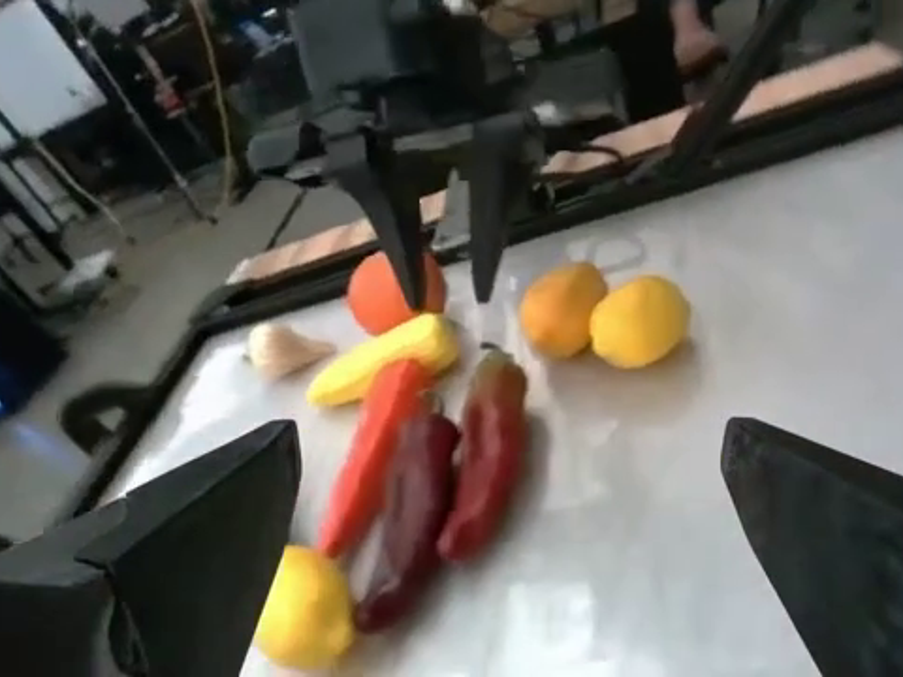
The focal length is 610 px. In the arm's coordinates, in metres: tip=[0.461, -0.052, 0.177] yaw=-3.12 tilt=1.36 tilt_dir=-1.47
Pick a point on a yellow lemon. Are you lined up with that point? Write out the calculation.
Yellow lemon: pixel (640, 316)
Spot straight below the gripper: below the image
Gap right in the image ≈ 0.052 m
Gap up in the image ≈ 0.212 m
Image right, in the arm's axes = (cos(yaw), sin(yaw)) = (cos(-3.12), sin(-3.12)) = (-1.000, -0.022)
Image up, in the arm's axes = (-sin(yaw), cos(yaw)) = (0.022, -1.000)
Move = gap right * image right + gap up * image up = 0.052 * (-1.000, -0.022) + 0.212 * (0.022, -1.000) = (-0.047, -0.213) m
Goal = tip + move = (0.461, -0.052) + (-0.047, -0.213) = (0.414, -0.265) m
Length of the move = sqrt((-0.047)^2 + (-0.213)^2) = 0.218 m
Lined up (within 0.02 m)? 0.218 >= 0.02, so no
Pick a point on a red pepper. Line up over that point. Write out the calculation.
Red pepper: pixel (493, 416)
Spot straight below the gripper: below the image
Gap right in the image ≈ -0.040 m
Gap up in the image ≈ 0.176 m
Image right, in the arm's axes = (cos(yaw), sin(yaw)) = (cos(-3.12), sin(-3.12)) = (-1.000, -0.022)
Image up, in the arm's axes = (-sin(yaw), cos(yaw)) = (0.022, -1.000)
Move = gap right * image right + gap up * image up = -0.040 * (-1.000, -0.022) + 0.176 * (0.022, -1.000) = (0.044, -0.175) m
Goal = tip + move = (0.461, -0.052) + (0.044, -0.175) = (0.505, -0.227) m
Length of the move = sqrt(0.044^2 + (-0.175)^2) = 0.180 m
Already lined up (within 0.02 m)? 0.180 >= 0.02, so no
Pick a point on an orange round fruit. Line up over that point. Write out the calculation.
Orange round fruit: pixel (380, 309)
Spot straight below the gripper: below the image
Gap right in the image ≈ -0.116 m
Gap up in the image ≈ 0.315 m
Image right, in the arm's axes = (cos(yaw), sin(yaw)) = (cos(-3.12), sin(-3.12)) = (-1.000, -0.022)
Image up, in the arm's axes = (-sin(yaw), cos(yaw)) = (0.022, -1.000)
Move = gap right * image right + gap up * image up = -0.116 * (-1.000, -0.022) + 0.315 * (0.022, -1.000) = (0.123, -0.312) m
Goal = tip + move = (0.461, -0.052) + (0.123, -0.312) = (0.584, -0.364) m
Length of the move = sqrt(0.123^2 + (-0.312)^2) = 0.335 m
Already lined up (within 0.02 m)? 0.335 >= 0.02, so no
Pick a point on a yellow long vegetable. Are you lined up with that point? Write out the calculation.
Yellow long vegetable: pixel (422, 339)
Spot straight below the gripper: below the image
Gap right in the image ≈ -0.085 m
Gap up in the image ≈ 0.272 m
Image right, in the arm's axes = (cos(yaw), sin(yaw)) = (cos(-3.12), sin(-3.12)) = (-1.000, -0.022)
Image up, in the arm's axes = (-sin(yaw), cos(yaw)) = (0.022, -1.000)
Move = gap right * image right + gap up * image up = -0.085 * (-1.000, -0.022) + 0.272 * (0.022, -1.000) = (0.091, -0.270) m
Goal = tip + move = (0.461, -0.052) + (0.091, -0.270) = (0.552, -0.322) m
Length of the move = sqrt(0.091^2 + (-0.270)^2) = 0.285 m
Lined up (within 0.02 m)? 0.285 >= 0.02, so no
